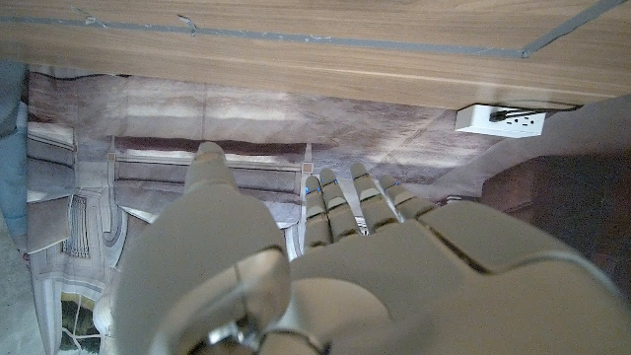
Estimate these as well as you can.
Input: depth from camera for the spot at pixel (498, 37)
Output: It's 250 mm away.
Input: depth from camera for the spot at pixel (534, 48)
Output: It's 260 mm away.
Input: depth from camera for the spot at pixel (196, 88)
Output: It's 614 mm away.
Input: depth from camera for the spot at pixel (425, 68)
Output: It's 349 mm away.
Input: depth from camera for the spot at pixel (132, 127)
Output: It's 648 mm away.
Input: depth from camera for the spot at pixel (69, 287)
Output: It's 729 mm away.
